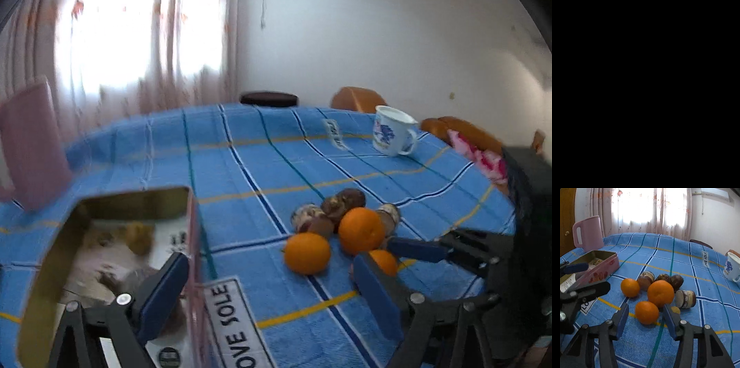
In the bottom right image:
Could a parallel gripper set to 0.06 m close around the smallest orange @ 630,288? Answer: Yes
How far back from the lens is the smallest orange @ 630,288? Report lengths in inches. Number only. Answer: 5.9
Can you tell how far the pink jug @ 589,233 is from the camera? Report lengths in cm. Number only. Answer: 33.7
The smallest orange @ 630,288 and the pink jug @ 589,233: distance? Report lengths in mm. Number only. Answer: 446
